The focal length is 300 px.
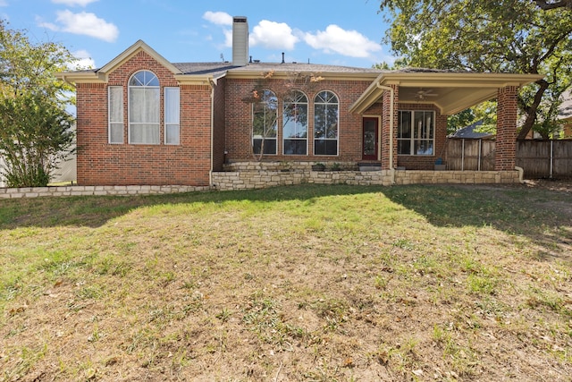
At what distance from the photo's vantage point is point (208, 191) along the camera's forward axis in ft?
31.7

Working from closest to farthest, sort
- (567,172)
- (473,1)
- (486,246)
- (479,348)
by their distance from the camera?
(479,348), (486,246), (473,1), (567,172)

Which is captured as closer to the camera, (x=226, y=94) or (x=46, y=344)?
(x=46, y=344)

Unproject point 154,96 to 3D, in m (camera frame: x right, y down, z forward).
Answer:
(-4.21, -3.03, 9.62)

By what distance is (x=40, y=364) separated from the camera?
7.78 feet

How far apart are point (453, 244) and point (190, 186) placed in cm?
766

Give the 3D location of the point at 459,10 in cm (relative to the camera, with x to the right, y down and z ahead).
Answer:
(586, -609, 1015)

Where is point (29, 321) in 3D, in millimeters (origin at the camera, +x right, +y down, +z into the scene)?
(-2468, 1258, 2900)

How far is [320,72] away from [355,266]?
9667 millimetres

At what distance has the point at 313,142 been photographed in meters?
12.4

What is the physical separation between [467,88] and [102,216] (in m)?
11.0

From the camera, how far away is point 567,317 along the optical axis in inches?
107

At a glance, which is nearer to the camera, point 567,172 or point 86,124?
point 86,124

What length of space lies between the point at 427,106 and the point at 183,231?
11831mm

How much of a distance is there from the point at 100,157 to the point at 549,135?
18910 mm

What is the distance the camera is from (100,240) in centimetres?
491

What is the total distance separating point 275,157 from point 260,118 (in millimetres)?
1716

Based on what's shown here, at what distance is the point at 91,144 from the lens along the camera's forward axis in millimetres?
9602

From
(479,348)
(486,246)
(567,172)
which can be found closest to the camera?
(479,348)

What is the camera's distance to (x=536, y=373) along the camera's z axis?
85.4 inches

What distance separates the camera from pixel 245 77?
11977mm

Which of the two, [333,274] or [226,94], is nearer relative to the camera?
[333,274]

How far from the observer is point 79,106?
9.53 metres
